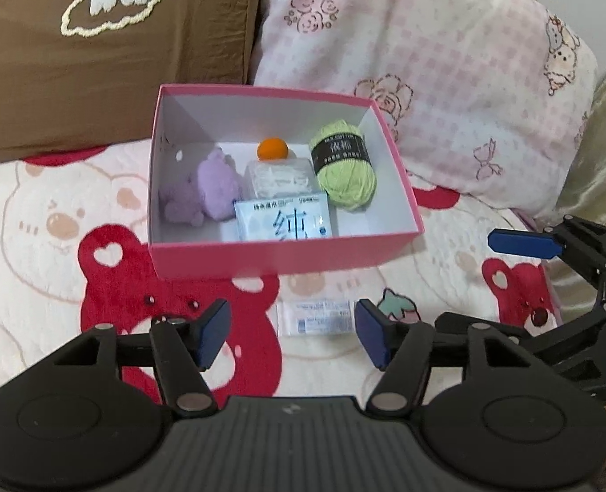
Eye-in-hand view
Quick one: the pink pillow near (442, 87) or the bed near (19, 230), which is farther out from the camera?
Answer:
pink pillow
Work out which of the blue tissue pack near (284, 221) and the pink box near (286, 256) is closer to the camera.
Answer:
pink box
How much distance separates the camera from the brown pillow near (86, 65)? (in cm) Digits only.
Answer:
30.2
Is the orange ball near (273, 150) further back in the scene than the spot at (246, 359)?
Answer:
Yes
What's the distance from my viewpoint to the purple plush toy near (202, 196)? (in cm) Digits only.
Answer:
37.0
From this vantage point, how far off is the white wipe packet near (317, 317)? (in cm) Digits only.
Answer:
36.9
